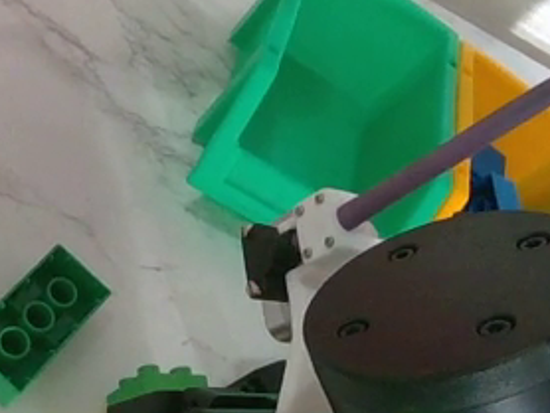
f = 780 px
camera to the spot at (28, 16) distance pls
41 centimeters
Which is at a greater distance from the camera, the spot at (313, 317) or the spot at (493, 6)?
the spot at (493, 6)
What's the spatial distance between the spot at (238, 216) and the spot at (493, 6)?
42 centimeters
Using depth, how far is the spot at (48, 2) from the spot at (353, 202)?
26 centimeters
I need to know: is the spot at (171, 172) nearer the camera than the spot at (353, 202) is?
no
